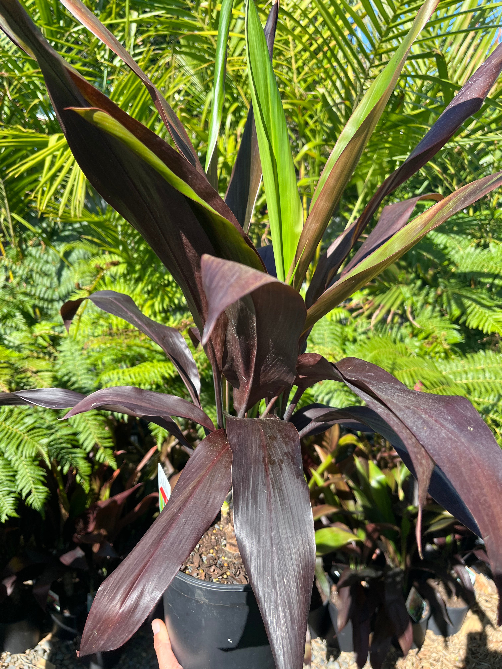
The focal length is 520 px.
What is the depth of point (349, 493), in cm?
128.6
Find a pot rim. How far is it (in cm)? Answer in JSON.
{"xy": [213, 584], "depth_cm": 73.8}
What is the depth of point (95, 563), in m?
1.200
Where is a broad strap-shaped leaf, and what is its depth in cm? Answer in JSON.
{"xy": [160, 548], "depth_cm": 56.5}
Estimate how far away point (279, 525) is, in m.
0.542
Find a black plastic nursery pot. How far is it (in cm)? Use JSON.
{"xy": [446, 625], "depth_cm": 121.8}
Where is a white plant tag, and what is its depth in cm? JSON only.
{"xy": [163, 488], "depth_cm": 79.0}
